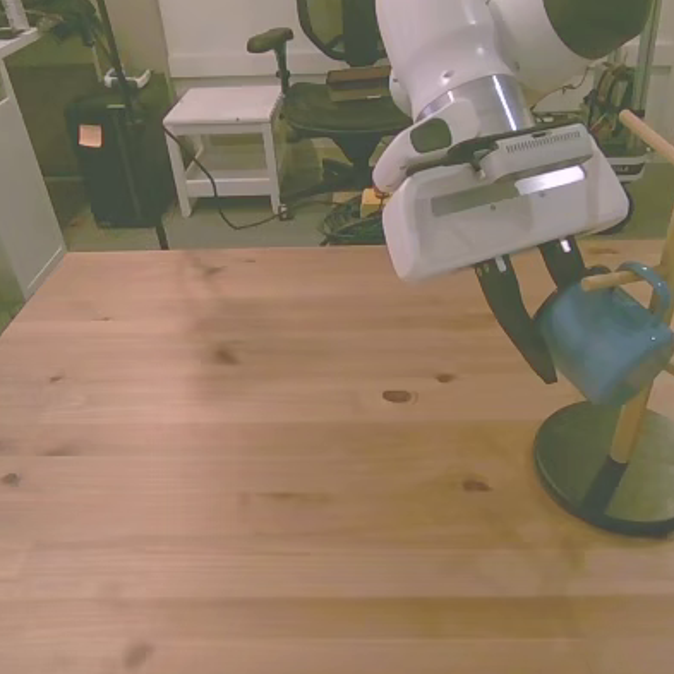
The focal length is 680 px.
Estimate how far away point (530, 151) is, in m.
0.525
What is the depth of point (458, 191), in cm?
50.2
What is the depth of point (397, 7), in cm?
52.4
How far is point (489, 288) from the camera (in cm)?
50.5
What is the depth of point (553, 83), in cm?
56.9
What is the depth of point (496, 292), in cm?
49.9
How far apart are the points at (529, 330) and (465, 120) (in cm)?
15.9
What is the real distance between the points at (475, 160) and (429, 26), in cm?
10.7
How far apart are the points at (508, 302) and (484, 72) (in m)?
0.171
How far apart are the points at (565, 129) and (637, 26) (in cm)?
9.1
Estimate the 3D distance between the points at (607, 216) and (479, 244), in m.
0.123
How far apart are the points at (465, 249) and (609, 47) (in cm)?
20.3
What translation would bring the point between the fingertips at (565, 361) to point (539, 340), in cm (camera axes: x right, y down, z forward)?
-2.3, -1.6, -1.4
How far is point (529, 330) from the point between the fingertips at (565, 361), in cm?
4.1
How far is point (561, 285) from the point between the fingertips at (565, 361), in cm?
5.8
